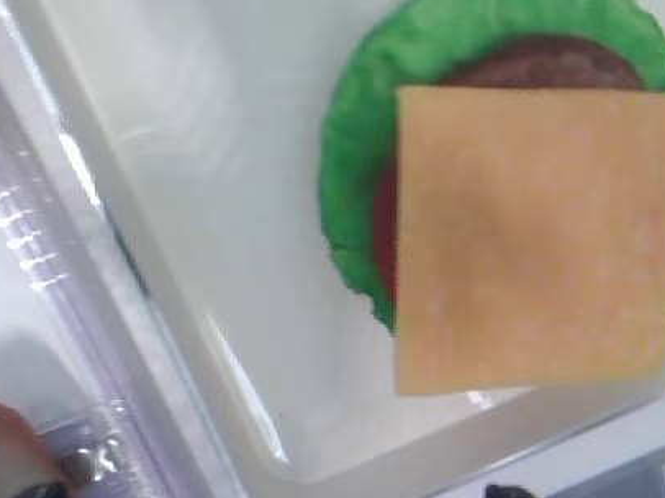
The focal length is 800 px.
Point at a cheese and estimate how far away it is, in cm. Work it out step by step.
Pixel: (542, 199)
Opposite edges: (546, 384), (551, 91)
Size in the image = √((551 - 546)² + (384 - 91)²) = 293 px
Physical size ≈ 8.5 cm
Depth = focal length × physical size / size in the image = 800 × 8.5 / 293 = 23.2 cm
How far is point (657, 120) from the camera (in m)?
0.224
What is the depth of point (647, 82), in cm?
24.7
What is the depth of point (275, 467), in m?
0.294
